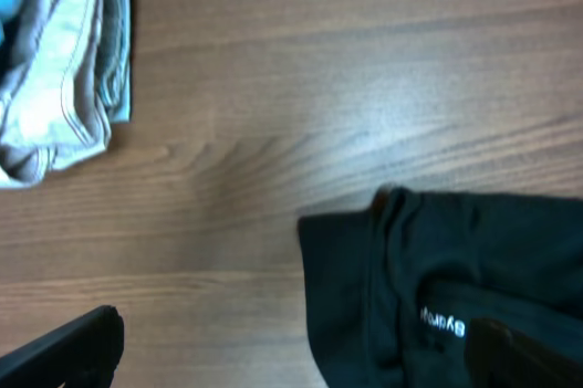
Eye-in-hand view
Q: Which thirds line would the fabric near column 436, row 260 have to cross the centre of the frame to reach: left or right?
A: left
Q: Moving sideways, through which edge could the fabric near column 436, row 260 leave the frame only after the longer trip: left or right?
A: left
